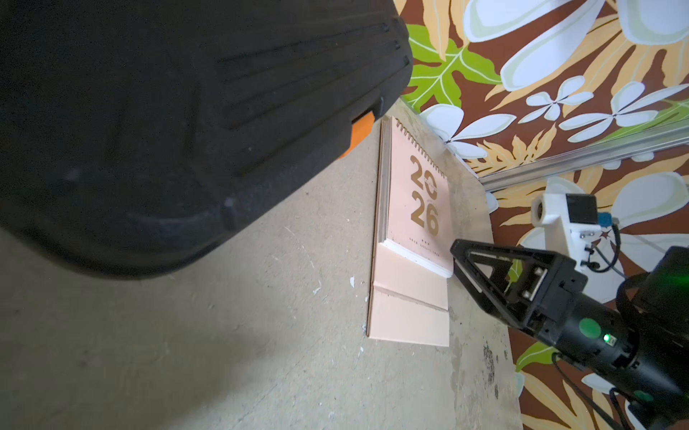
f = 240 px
**Question:** Work out whether the spot at pixel (311, 313) or the spot at pixel (86, 382) is the more distant one.
**Answer:** The spot at pixel (311, 313).

**Question:** Work out whether the spot at pixel (315, 365) or the spot at pixel (596, 22) is the more distant one.
**Answer:** The spot at pixel (596, 22).

**Question:** Work out whether the spot at pixel (380, 188) or the spot at pixel (527, 151) is the more distant one.
**Answer:** The spot at pixel (527, 151).

